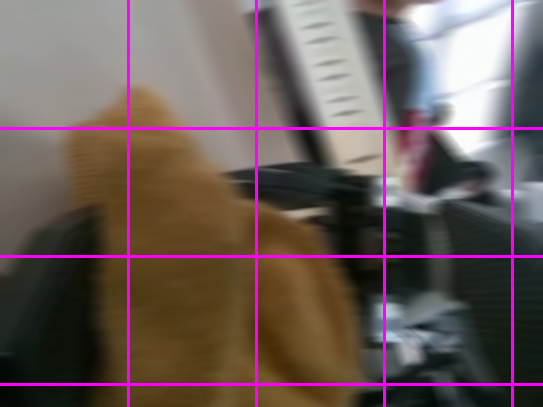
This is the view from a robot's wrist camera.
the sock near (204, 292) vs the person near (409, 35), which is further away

The person is further.

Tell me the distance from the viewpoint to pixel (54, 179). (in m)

Somewhere near 0.110 m.

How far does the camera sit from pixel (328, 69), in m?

The depth is 0.322 m.

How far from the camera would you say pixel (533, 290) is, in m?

I'd say 0.072 m.

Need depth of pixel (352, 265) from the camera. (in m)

Pixel (352, 265) sits about 0.210 m away.

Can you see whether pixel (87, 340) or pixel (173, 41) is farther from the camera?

I'd go with pixel (173, 41).

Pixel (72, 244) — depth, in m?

It's about 0.075 m away.

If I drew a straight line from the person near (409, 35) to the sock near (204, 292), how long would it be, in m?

Roughly 0.953 m in a straight line.

